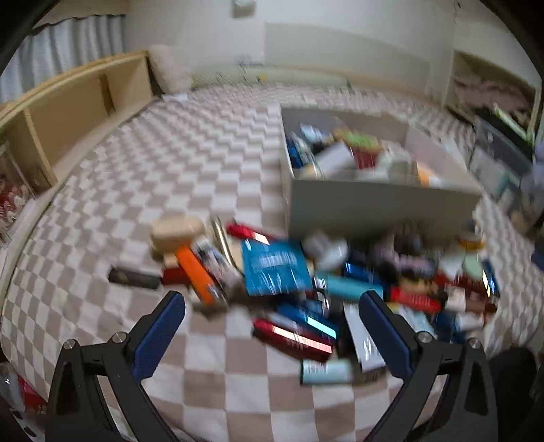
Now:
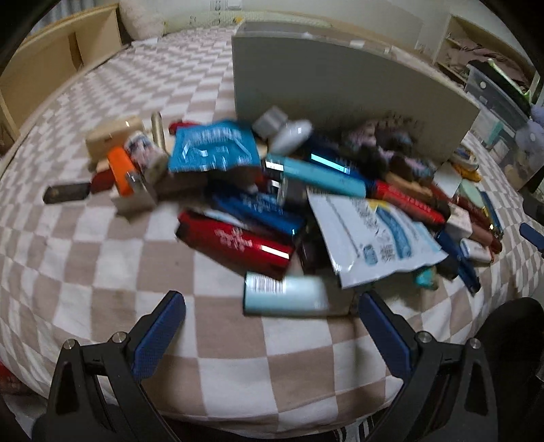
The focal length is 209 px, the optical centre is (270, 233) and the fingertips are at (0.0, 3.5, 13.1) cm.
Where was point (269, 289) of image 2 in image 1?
[318, 369]
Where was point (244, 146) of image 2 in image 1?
[300, 270]
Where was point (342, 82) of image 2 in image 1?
[372, 206]
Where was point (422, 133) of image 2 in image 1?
[431, 227]
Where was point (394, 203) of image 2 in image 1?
[403, 302]
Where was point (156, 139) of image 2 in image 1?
[221, 247]
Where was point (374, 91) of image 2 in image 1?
[396, 208]
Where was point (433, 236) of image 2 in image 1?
[431, 320]
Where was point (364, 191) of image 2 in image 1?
[382, 295]
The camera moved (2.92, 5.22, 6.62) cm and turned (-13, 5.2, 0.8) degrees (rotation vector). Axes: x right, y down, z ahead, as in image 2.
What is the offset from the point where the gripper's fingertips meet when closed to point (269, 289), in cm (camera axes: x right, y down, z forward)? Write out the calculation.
Same point in image 1: (318, 369)
Lens distortion: too large to triangulate
Depth by eye ≈ 11.5 cm
Right of the camera = (x − centre x) × depth ÷ focal length = (269 − 270) × 11.5 ÷ 209 = -0.1 cm
Down from the camera = (y − centre y) × depth ÷ focal length = (289 − 233) × 11.5 ÷ 209 = 3.1 cm
From the fingertips = (right, down, depth) − fingertips = (-0.1, 3.1, 11.5) − (0.0, 3.5, 13.1) = (-0.1, -0.4, -1.6) cm
Would the fingertips close on that exact spot? yes
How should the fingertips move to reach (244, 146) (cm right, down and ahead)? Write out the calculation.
Same point in image 1: (300, 270)
Lens distortion: too large to triangulate
Depth by eye ≈ 14.0 cm
Right of the camera ≈ -1.8 cm
Down from the camera ≈ -6.2 cm
From the fingertips = (right, down, depth) − fingertips = (-1.8, -6.2, 14.0) − (0.0, 3.5, 13.1) = (-1.8, -9.7, 0.9) cm
Would the fingertips close on that exact spot? no
